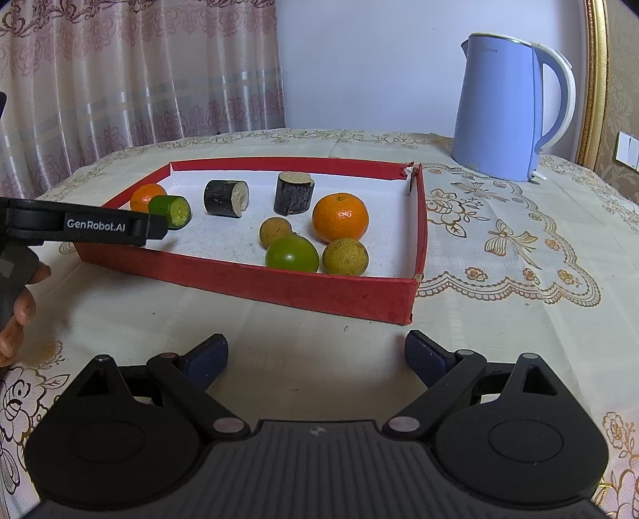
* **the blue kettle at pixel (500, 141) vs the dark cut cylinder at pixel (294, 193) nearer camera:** the dark cut cylinder
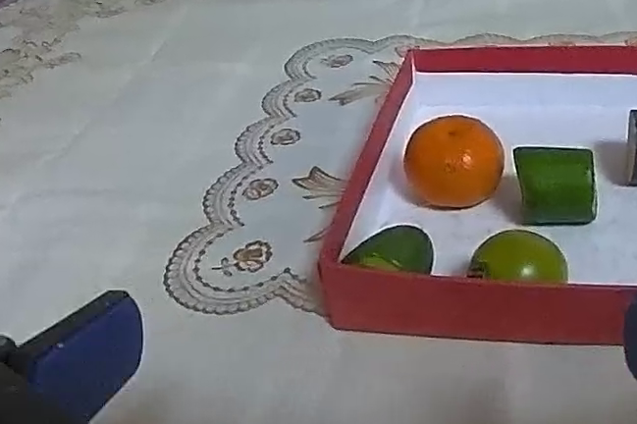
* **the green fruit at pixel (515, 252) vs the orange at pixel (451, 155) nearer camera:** the green fruit
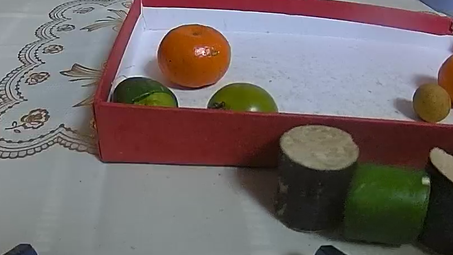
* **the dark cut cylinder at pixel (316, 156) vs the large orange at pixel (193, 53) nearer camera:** the dark cut cylinder
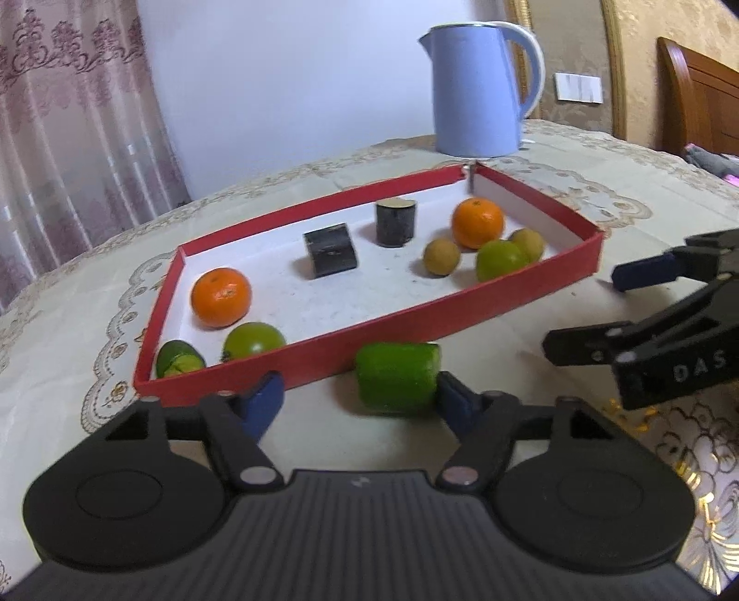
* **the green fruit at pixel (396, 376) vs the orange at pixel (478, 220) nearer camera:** the green fruit
